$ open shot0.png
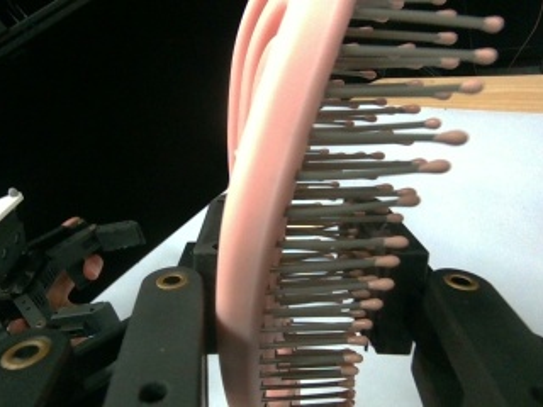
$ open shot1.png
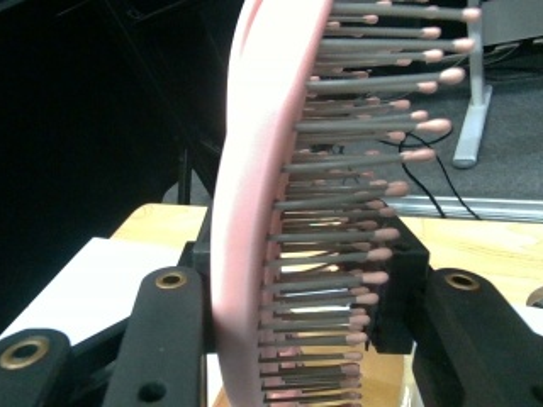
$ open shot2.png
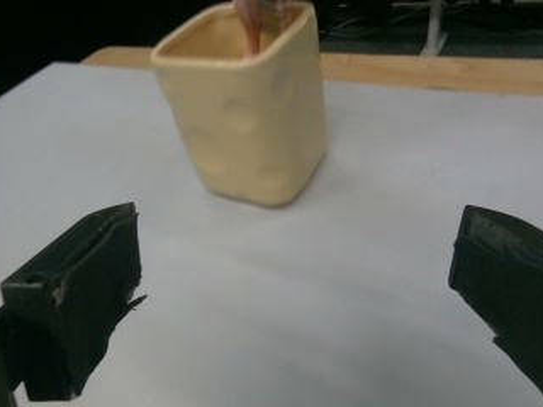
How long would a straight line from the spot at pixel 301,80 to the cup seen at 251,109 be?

3.9 centimeters

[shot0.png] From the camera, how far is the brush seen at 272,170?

5.8 centimeters

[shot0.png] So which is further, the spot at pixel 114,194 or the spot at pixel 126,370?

the spot at pixel 114,194

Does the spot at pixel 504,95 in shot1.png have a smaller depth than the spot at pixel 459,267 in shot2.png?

no

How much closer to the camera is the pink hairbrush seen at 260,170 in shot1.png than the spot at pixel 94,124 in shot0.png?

95.0 centimeters

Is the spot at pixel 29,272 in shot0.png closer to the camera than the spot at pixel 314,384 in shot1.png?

no

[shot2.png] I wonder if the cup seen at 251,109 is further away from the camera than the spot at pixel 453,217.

no

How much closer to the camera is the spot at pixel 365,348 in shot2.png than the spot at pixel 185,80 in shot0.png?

92.9 centimeters

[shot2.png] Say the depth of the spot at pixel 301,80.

21.5 centimeters

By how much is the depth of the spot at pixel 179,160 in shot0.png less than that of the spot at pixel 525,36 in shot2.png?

37.2 centimeters

